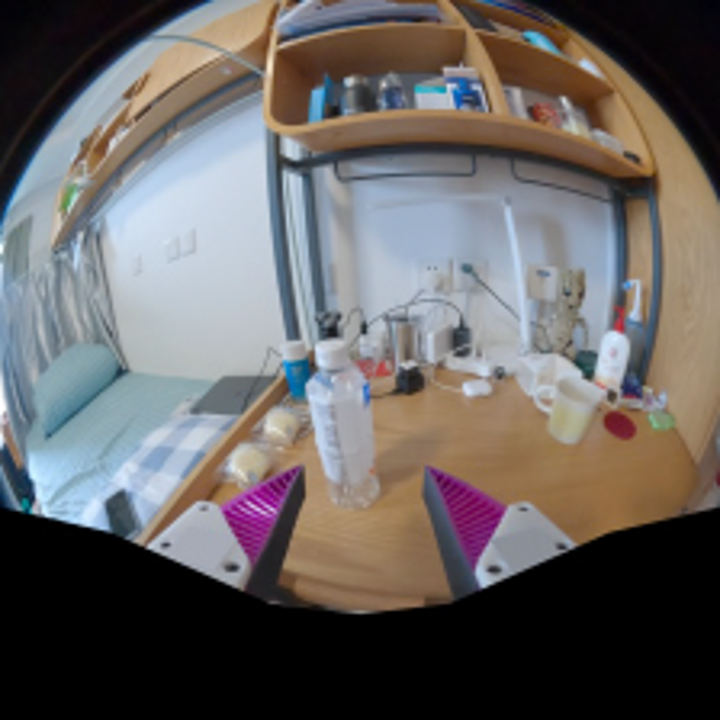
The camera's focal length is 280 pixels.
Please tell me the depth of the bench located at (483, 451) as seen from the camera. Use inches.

Somewhere near 16.2 in.

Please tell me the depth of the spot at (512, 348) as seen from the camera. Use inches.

Somewhere near 25.4 in.

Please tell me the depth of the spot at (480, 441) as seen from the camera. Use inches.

Somewhere near 17.1 in.

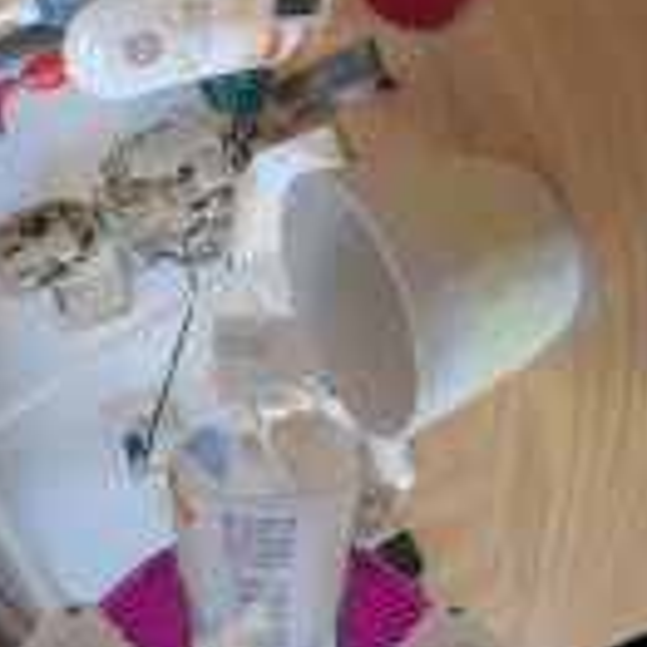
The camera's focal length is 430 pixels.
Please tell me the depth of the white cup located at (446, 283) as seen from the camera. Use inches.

Somewhere near 4.0 in.

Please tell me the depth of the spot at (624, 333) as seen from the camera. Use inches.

Somewhere near 4.9 in.

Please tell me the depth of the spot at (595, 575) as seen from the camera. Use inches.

Somewhere near 6.1 in.

